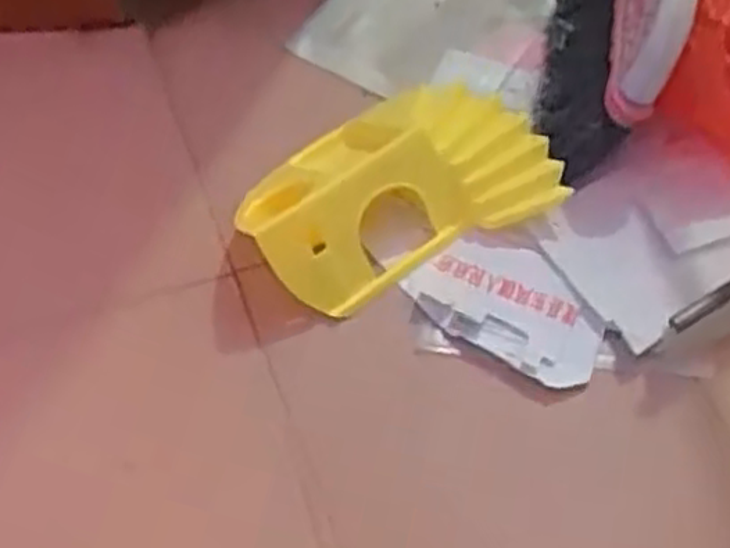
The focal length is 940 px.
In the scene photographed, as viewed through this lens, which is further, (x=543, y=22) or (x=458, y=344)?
(x=543, y=22)

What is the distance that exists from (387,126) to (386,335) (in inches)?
6.72

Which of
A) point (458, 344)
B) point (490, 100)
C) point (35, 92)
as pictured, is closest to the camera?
point (458, 344)

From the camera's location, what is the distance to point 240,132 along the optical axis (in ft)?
2.907

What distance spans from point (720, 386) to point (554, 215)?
7.02 inches

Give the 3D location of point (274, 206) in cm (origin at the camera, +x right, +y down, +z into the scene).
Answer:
(-6.7, -5.0, 69.2)

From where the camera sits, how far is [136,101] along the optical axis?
2.836 feet

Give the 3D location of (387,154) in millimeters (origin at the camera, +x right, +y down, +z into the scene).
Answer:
(17, -89, 699)

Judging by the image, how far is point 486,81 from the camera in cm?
81.1

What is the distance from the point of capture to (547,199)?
2.368 feet

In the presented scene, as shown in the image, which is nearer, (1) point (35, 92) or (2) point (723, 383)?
(2) point (723, 383)

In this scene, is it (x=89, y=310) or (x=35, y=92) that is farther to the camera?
(x=35, y=92)

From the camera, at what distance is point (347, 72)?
0.805 meters

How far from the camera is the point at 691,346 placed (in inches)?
26.61

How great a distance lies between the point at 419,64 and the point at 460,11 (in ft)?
0.205

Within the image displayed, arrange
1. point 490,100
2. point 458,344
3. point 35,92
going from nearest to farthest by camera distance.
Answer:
point 458,344, point 490,100, point 35,92

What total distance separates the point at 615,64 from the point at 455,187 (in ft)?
0.499

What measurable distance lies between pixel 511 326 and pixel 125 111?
0.420m

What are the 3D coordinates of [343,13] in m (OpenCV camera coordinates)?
(-0.019, -0.242, 0.872)

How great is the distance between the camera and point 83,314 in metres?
0.691

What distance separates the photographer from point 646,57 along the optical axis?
68.6 centimetres

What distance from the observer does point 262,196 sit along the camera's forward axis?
0.706 m

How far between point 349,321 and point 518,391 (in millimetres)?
133
